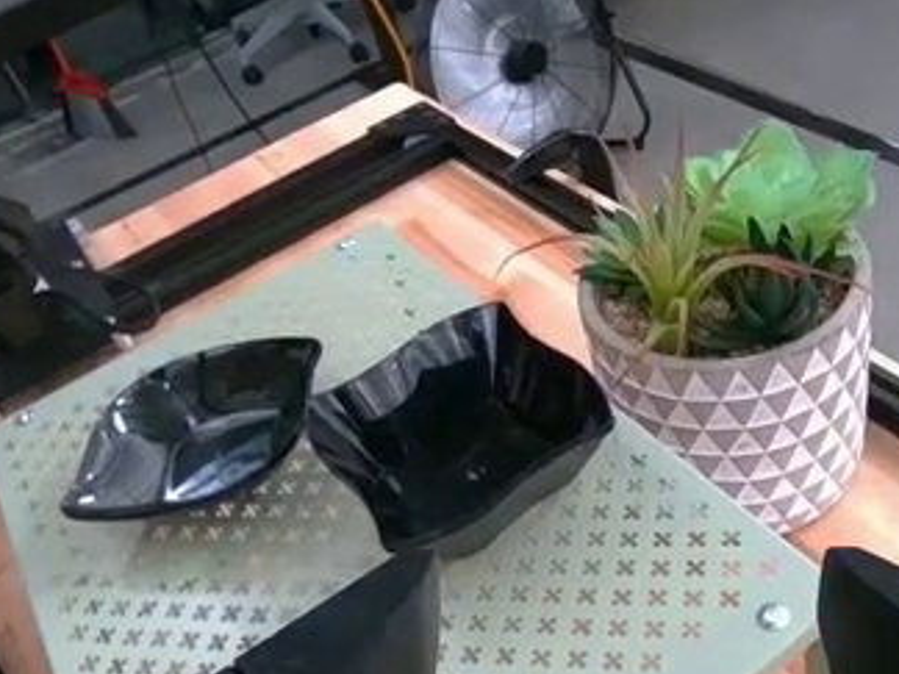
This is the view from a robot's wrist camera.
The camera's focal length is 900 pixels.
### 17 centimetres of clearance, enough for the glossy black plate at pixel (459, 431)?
Yes.

